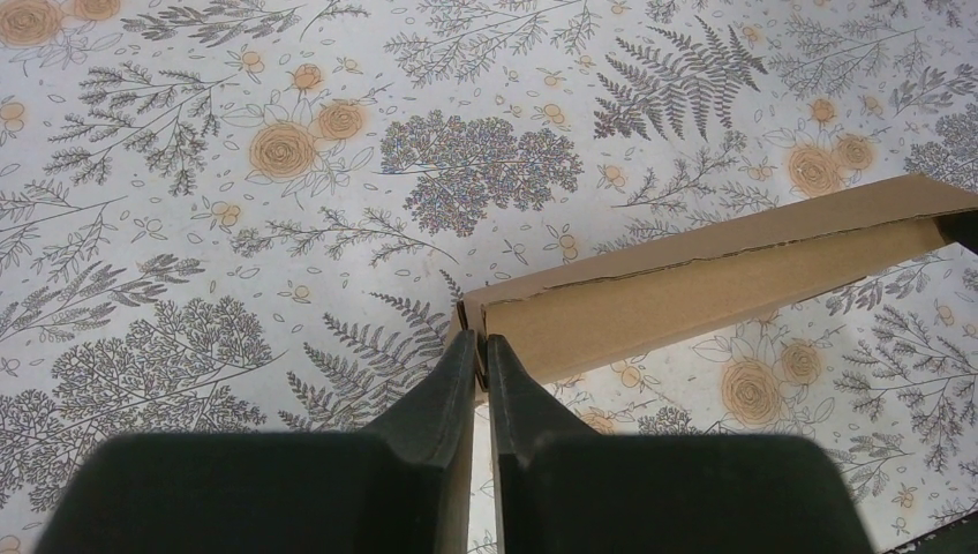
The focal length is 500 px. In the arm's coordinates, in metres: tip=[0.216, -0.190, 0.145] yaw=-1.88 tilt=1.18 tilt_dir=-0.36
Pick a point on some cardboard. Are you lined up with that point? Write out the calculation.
Cardboard: pixel (630, 300)
Where the gripper would land, going straight down: (483, 345)
Offset right in the picture ~ 0.048 m
Offset up in the picture ~ 0.016 m
Picture right, in the arm's axes = (cos(yaw), sin(yaw)) = (cos(-1.88), sin(-1.88)) = (-0.304, -0.953)
Picture up, in the arm's axes = (-sin(yaw), cos(yaw)) = (0.953, -0.304)
Move = offset right * picture right + offset up * picture up = 0.048 * (-0.304, -0.953) + 0.016 * (0.953, -0.304) = (0.001, -0.051) m
Target = tip + move = (0.216, -0.190) + (0.001, -0.051) = (0.217, -0.241) m
Length of the move = sqrt(0.001**2 + (-0.051)**2) = 0.051 m
Lined up (within 0.02 m)? 0.051 >= 0.02, so no
